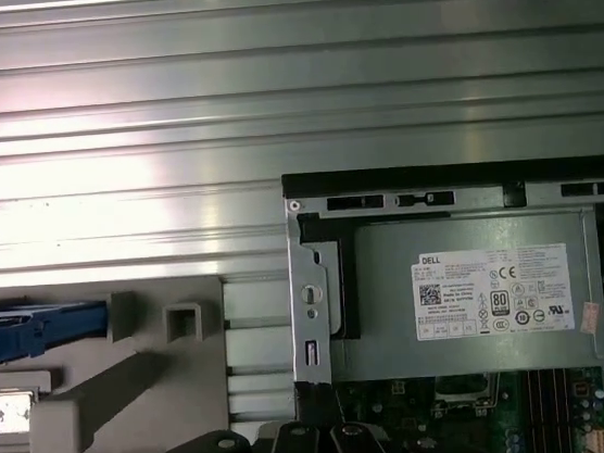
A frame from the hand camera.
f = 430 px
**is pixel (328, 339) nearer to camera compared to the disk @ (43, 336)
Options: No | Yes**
Yes

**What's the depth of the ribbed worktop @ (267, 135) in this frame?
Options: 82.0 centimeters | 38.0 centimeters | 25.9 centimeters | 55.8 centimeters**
38.0 centimeters

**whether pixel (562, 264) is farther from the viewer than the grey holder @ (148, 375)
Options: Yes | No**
No

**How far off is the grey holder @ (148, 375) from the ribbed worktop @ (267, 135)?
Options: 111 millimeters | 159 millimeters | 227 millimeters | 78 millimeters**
227 millimeters

